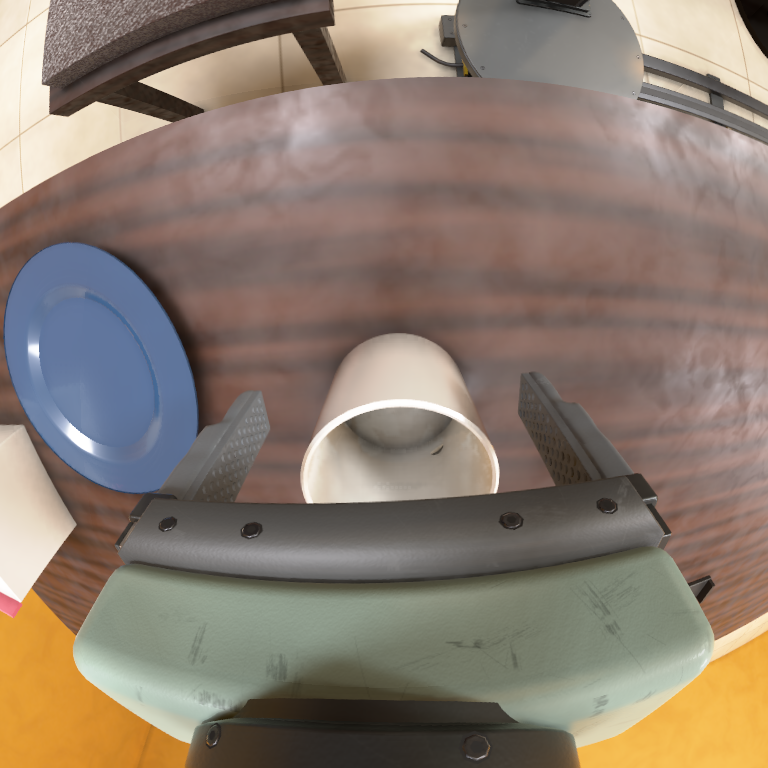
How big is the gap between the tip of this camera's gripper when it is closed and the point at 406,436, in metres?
0.103

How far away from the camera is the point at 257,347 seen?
243 millimetres

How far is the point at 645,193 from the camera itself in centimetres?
19.0

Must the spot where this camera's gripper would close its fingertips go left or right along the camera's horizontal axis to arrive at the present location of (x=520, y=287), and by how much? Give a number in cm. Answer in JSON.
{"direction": "right", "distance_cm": 8.1}

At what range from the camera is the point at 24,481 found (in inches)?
10.64

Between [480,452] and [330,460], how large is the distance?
8.3 cm

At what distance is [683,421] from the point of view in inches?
10.28

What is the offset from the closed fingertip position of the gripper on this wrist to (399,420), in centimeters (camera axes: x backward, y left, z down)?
(-9.3, -0.7, 1.7)

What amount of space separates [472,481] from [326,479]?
0.252 feet

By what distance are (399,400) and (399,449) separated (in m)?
0.122

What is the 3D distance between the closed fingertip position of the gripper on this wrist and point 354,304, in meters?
0.089

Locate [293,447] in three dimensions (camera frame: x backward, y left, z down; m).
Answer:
(-0.275, 0.066, 0.047)

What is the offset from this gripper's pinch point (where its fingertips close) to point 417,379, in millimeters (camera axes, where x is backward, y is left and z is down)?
(-6, -12, -10)

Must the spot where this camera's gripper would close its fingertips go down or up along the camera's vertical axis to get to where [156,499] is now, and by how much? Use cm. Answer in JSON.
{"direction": "down", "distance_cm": 2.0}

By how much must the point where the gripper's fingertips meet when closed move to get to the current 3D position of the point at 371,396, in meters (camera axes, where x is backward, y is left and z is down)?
(0.007, 0.008, -0.003)

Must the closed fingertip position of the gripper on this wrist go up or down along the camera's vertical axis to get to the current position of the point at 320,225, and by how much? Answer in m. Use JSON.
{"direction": "up", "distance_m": 0.100}

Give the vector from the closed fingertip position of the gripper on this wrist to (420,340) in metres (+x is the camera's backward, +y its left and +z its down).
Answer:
(-0.062, -0.018, -0.033)

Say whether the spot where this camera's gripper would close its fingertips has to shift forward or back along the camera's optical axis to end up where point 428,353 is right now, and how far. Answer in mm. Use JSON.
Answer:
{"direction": "forward", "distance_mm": 44}

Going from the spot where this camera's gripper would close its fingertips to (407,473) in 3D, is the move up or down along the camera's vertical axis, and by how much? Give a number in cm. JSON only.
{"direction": "down", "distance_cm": 4.9}

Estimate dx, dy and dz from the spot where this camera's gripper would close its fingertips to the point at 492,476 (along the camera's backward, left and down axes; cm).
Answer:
(-0.2, -4.6, 3.4)
